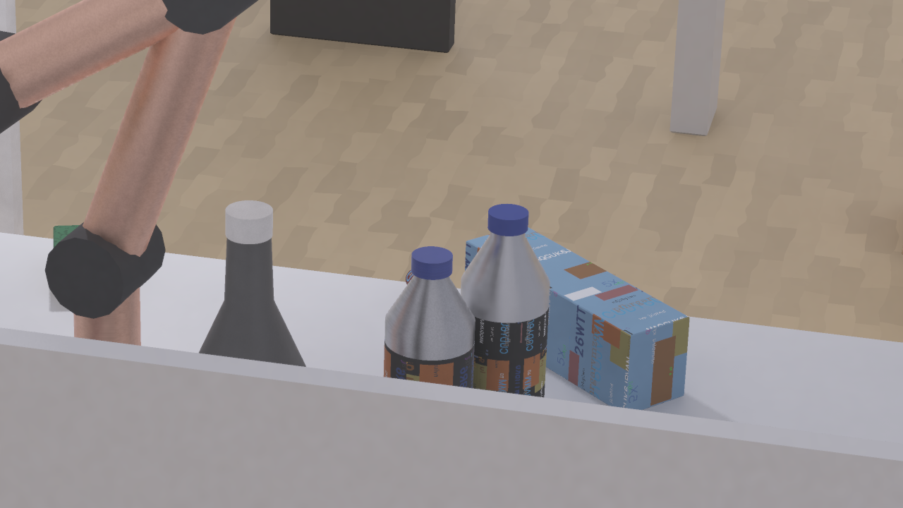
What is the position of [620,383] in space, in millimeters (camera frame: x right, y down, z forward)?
(131, 100, 2164)

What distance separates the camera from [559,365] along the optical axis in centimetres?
222.5

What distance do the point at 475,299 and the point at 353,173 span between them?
245.3 cm

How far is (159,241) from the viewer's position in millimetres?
2041

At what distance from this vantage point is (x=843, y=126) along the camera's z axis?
4752 millimetres

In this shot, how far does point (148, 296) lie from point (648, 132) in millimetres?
2446

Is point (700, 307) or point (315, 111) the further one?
point (315, 111)

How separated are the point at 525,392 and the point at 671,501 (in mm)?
535

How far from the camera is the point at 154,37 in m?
1.91

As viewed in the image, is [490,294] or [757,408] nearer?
[490,294]

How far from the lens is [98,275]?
1996 millimetres

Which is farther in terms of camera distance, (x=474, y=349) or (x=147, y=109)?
(x=474, y=349)

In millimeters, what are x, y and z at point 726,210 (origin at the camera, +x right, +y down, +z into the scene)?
(436, -69, 4414)

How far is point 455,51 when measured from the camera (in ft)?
16.48

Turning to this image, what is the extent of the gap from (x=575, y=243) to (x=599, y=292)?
6.809 ft

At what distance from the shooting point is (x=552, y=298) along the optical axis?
221.1 centimetres

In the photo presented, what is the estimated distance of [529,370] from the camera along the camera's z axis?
208.4 cm

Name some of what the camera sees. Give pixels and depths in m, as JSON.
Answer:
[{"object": "bottle", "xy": [508, 307], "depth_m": 2.055}]
